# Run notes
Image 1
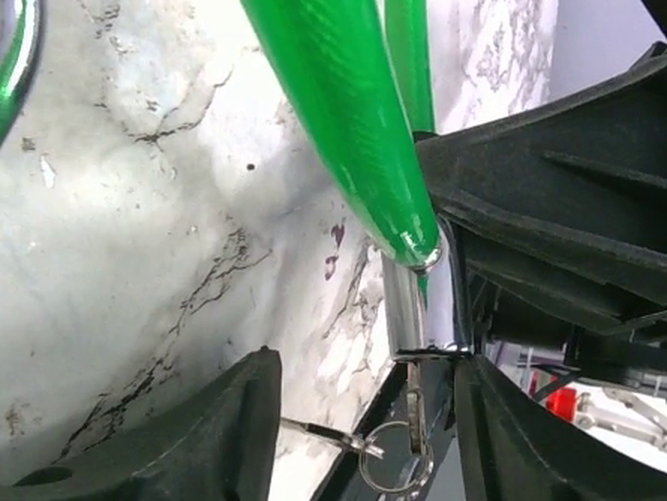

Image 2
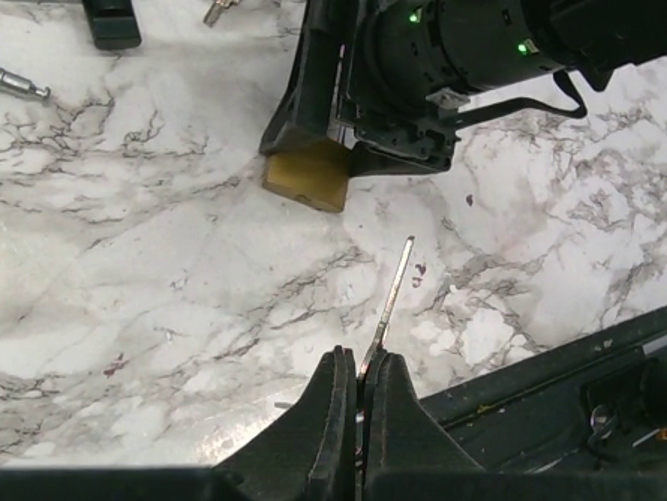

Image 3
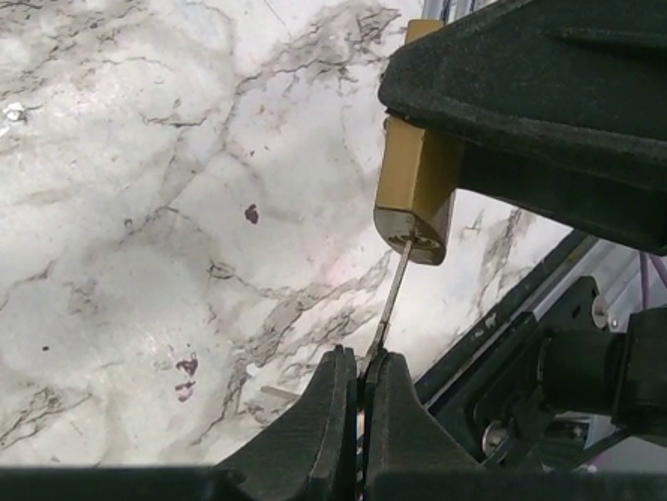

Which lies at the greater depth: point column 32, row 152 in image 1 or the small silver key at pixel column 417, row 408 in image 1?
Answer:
small silver key at pixel column 417, row 408 in image 1
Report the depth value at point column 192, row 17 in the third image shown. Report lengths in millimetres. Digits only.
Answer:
286
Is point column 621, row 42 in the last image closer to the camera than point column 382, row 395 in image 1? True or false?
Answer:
true
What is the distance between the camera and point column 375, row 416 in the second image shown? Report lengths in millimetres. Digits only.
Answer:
98
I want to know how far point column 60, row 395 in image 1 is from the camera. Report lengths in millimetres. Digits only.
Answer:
107
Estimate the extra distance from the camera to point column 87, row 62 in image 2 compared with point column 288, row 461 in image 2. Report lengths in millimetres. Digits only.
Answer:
272
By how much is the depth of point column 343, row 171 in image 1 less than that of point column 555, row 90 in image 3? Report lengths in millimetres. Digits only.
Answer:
25
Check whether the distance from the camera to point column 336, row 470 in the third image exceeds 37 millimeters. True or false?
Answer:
true
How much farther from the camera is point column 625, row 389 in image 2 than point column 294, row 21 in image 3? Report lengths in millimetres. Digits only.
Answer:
202
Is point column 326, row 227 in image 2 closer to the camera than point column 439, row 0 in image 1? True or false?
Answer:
false
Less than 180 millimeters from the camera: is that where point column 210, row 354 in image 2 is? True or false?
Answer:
false
